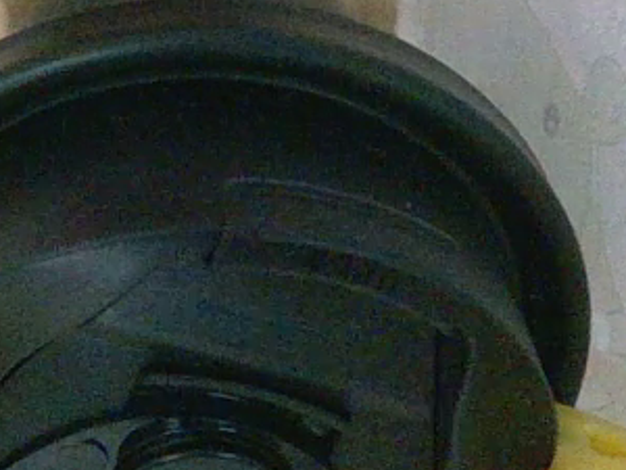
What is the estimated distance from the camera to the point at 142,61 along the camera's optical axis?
71 mm

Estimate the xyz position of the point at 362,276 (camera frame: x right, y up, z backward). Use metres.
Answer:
(0.004, -0.003, -0.067)

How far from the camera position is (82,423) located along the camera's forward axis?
72 millimetres

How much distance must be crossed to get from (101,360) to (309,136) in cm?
2.7

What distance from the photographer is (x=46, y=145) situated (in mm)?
72

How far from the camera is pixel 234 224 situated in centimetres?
6.4

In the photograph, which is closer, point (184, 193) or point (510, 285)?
point (184, 193)

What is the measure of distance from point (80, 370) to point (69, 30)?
3.1cm

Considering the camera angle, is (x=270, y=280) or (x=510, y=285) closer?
(x=270, y=280)

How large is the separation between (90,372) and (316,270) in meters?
0.021

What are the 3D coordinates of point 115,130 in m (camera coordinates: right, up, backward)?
(-0.018, 0.009, -0.072)

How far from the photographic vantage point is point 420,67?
0.258 ft

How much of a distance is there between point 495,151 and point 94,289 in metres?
0.041

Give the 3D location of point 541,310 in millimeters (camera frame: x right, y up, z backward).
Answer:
(25, -8, -95)

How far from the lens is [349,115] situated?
0.079m

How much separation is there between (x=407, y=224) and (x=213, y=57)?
0.023 metres

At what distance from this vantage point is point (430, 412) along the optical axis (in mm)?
77

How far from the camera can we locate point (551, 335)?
3.84 inches

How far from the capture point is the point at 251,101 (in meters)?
0.076

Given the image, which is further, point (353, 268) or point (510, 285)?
point (510, 285)
